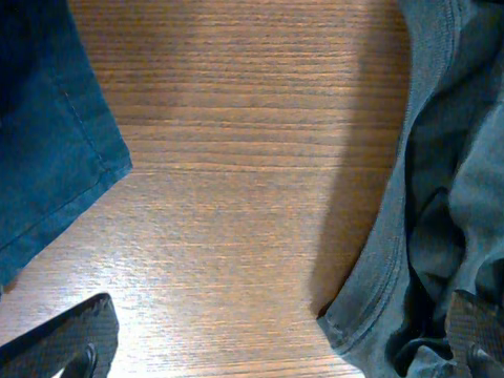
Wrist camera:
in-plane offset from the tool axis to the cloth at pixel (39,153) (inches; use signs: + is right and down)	[-3.4, -1.2]
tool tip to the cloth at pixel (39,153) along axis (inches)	1.6
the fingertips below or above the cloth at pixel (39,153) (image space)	below
